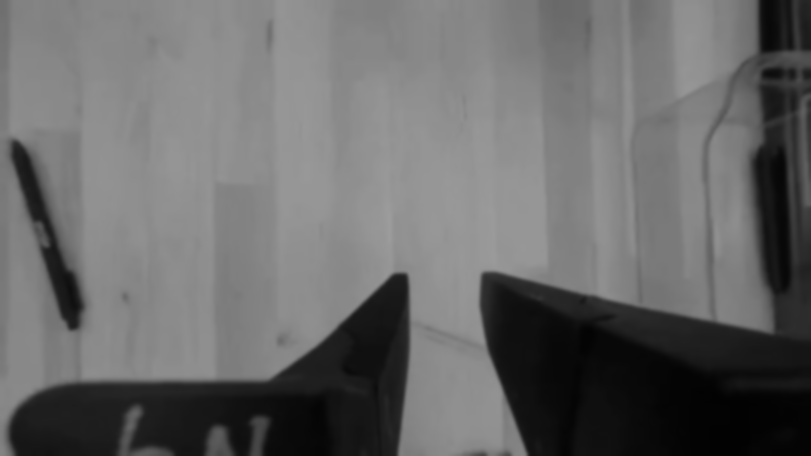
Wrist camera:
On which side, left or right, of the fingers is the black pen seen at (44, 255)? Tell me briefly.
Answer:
The answer is left.
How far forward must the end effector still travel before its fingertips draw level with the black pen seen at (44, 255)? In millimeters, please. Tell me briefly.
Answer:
Something like 176 mm.
